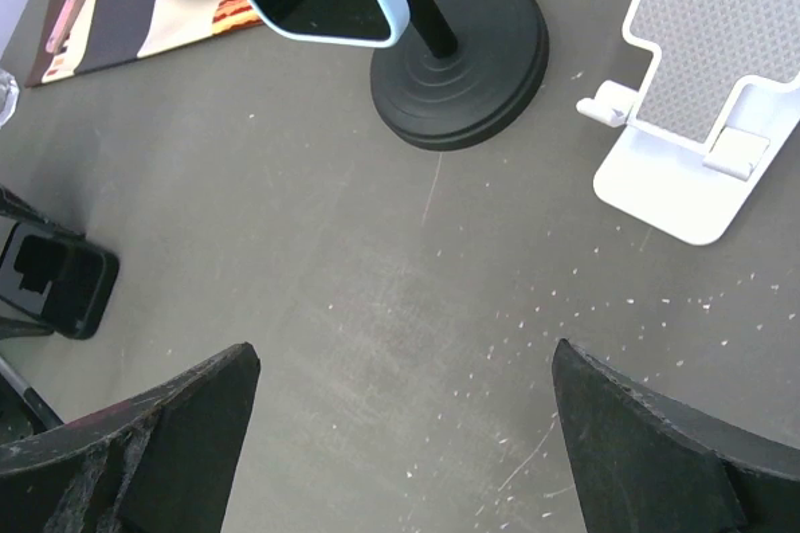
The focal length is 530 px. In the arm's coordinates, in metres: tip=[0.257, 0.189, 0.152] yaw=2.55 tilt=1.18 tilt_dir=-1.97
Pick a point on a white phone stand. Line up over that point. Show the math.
White phone stand: at (736, 30)
Where the gripper would land: (521, 387)
Error right in the image: about 0.102 m
Error up in the image: about 0.110 m
Image right, in the arm's axes = (cos(yaw), sin(yaw)) = (cos(2.55), sin(2.55)) = (-0.830, 0.558)
Image up, in the arm's axes = (-sin(yaw), cos(yaw)) = (-0.558, -0.830)
Move = error right * image right + error up * image up = 0.102 * (-0.830, 0.558) + 0.110 * (-0.558, -0.830) = (-0.146, -0.034) m
Target = tip + move = (0.257, 0.189) + (-0.146, -0.034) = (0.111, 0.155) m
Length of the move = sqrt((-0.146)^2 + (-0.034)^2) = 0.150 m
Already lined up (within 0.02 m)? 0.150 >= 0.02, so no
